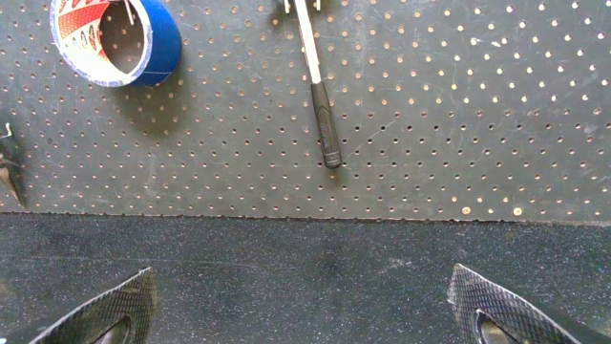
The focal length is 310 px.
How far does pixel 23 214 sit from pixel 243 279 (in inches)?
13.12

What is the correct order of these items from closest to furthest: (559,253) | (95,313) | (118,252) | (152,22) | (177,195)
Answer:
1. (95,313)
2. (152,22)
3. (559,253)
4. (118,252)
5. (177,195)

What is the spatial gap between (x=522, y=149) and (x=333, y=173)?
0.184m

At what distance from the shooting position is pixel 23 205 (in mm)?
403

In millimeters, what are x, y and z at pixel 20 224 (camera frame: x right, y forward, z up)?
(-355, 389, -61)

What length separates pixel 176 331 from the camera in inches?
9.88

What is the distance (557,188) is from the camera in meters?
0.310

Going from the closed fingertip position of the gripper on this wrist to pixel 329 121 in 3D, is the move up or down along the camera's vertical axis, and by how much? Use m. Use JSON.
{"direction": "up", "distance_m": 0.081}

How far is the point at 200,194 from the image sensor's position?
0.365m

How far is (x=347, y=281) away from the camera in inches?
11.07

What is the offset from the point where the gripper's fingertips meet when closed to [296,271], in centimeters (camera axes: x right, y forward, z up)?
(-0.7, 19.5, -6.1)

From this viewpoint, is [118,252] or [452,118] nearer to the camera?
[452,118]

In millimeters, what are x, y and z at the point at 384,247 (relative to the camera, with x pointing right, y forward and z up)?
(81, 314, -72)

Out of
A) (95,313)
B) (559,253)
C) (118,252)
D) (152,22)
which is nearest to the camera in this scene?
(95,313)

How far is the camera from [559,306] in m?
0.246

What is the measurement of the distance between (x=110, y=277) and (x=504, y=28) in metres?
0.425

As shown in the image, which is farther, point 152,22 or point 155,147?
point 155,147

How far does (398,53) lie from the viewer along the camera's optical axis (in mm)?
278

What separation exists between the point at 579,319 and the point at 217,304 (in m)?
0.287

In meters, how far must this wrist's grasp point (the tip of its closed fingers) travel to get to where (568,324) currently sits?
0.065

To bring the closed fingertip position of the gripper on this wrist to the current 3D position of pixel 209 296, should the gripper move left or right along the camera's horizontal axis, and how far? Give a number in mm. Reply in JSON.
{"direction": "left", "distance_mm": 84}

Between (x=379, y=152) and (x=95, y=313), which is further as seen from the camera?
(x=379, y=152)

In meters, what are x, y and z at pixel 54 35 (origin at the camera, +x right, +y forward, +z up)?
(-0.207, 0.258, 0.116)

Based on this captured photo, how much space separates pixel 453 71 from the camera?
0.278m

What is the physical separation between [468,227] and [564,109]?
14.0 cm

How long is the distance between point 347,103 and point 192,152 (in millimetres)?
178

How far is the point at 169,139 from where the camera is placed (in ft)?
1.127
